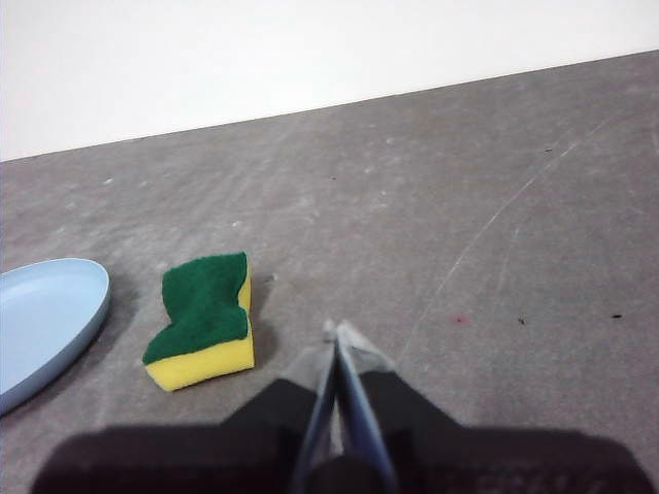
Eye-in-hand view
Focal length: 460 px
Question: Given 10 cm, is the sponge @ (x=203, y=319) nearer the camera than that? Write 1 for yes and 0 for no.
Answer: 0

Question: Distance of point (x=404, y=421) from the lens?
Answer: ~8.1 cm

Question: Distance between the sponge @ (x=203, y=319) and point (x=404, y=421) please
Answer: ~24.6 cm

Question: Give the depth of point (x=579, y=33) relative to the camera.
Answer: ~65.6 cm

